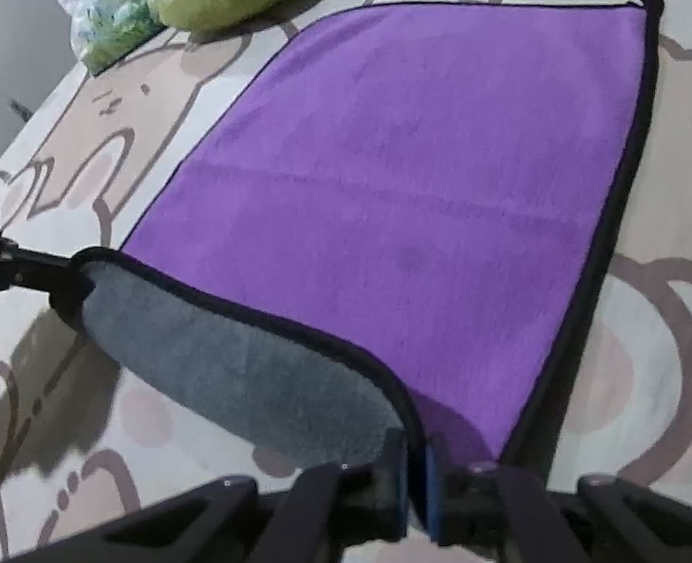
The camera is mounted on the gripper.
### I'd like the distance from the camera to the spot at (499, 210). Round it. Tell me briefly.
From the lens, the spot at (499, 210) is about 24cm away.

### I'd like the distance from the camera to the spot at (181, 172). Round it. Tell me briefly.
From the lens, the spot at (181, 172) is about 37cm away.

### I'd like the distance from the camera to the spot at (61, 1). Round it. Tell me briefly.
From the lens, the spot at (61, 1) is about 58cm away.

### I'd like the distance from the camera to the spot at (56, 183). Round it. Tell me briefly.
From the lens, the spot at (56, 183) is about 49cm away.

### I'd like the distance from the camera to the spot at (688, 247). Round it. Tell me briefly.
From the lens, the spot at (688, 247) is about 19cm away.

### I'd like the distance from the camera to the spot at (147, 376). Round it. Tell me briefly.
From the lens, the spot at (147, 376) is about 27cm away.

